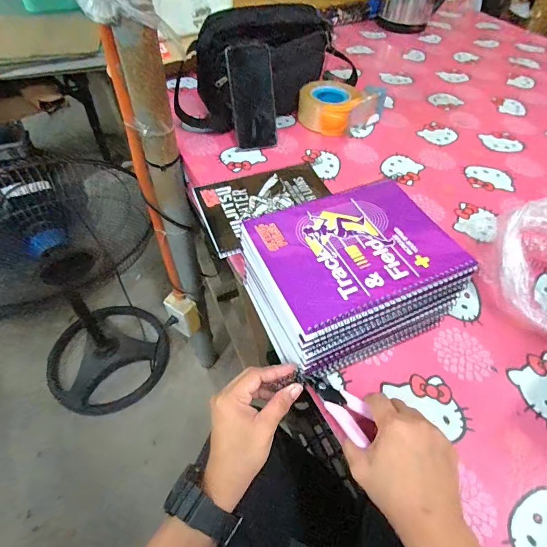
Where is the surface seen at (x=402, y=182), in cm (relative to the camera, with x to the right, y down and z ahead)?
(22.7, -16.0, 62.0)

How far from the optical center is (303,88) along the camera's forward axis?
0.70 meters

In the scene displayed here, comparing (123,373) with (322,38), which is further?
(123,373)

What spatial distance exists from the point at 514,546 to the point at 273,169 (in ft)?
1.84

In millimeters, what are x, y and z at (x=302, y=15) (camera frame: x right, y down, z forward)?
(55, -477, 654)

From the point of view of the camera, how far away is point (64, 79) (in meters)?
1.35

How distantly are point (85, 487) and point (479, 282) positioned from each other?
1213mm

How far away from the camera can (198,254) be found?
0.83m

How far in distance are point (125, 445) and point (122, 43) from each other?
1.13m

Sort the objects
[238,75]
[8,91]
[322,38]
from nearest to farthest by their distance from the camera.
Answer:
[238,75] < [322,38] < [8,91]

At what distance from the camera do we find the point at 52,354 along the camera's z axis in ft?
4.20

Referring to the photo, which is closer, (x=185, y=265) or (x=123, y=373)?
(x=185, y=265)

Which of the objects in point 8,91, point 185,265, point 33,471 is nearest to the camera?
point 185,265

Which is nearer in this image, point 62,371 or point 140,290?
point 62,371

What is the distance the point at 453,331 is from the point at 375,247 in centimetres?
16.7

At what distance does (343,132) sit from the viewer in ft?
2.25

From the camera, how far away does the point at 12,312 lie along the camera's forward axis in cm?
116.1

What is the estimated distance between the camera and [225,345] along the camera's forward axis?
1.27 metres

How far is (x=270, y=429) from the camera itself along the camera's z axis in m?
0.32

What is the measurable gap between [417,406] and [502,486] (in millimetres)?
97

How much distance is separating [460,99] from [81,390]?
1.38 m

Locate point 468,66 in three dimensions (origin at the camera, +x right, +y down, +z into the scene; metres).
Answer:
(0.521, -0.553, 0.943)

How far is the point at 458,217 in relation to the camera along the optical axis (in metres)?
0.57
